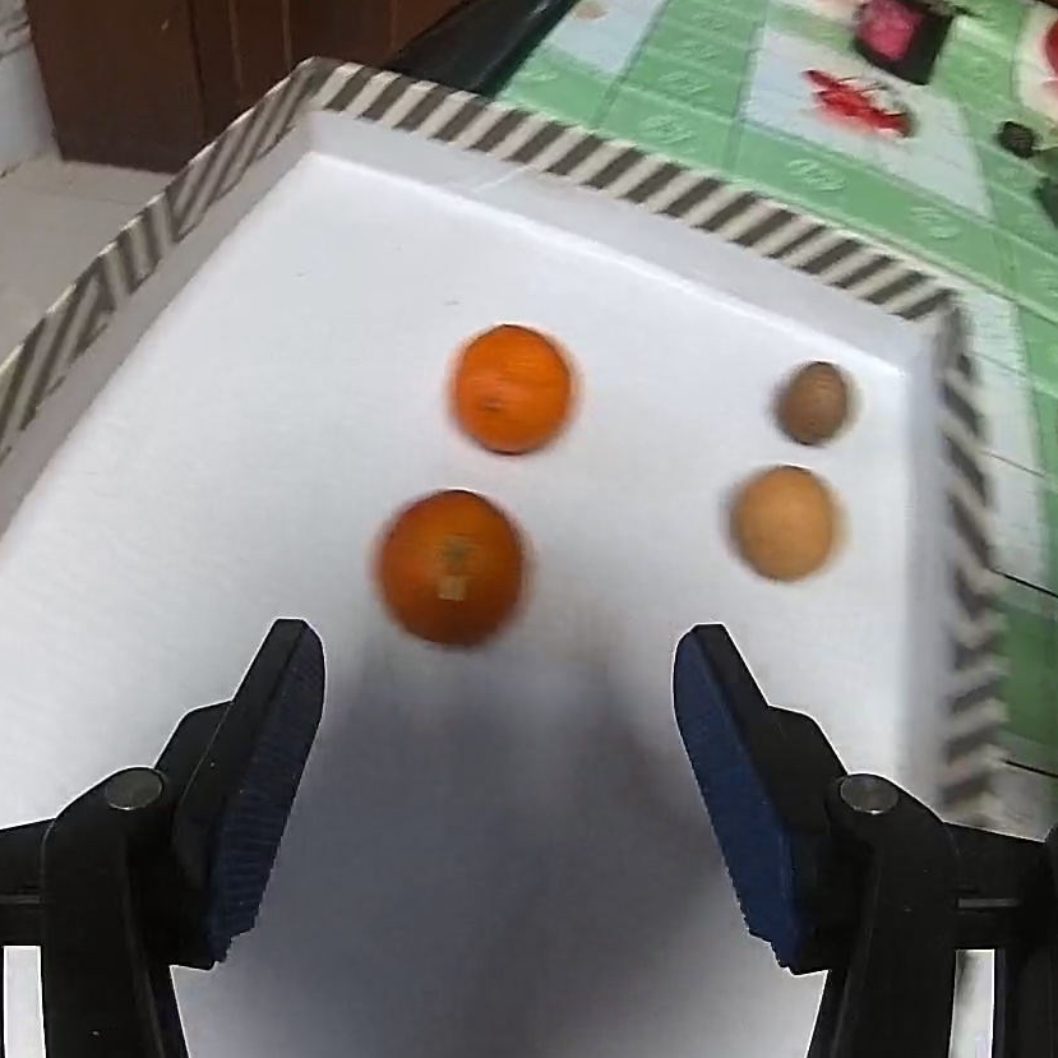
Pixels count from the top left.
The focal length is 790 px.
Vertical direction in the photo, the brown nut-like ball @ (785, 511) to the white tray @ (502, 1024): down.
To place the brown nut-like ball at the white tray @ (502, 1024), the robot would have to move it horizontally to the left in the image.
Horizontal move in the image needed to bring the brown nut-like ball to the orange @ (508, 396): left.
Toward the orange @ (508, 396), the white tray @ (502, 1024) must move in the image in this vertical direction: up.
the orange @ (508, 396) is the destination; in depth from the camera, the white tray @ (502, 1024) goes farther
